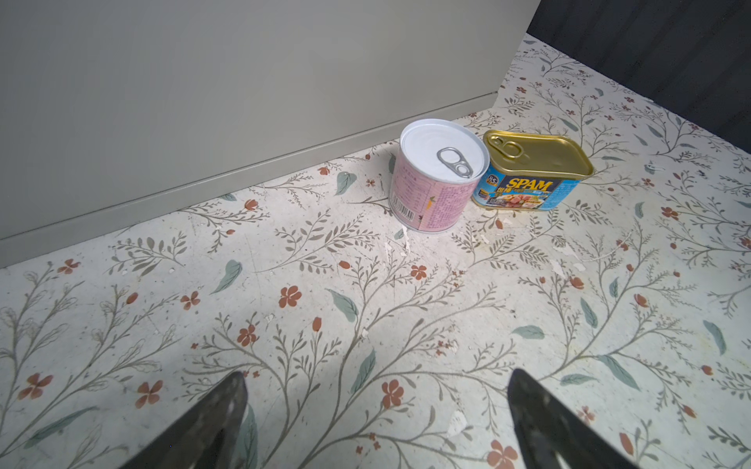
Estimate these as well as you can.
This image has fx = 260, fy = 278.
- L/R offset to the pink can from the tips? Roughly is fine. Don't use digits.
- right by two inches
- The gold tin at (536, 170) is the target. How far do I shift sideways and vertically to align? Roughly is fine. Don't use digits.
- right by six inches and up by one inch
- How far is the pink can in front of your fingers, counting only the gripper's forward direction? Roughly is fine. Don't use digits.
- five inches
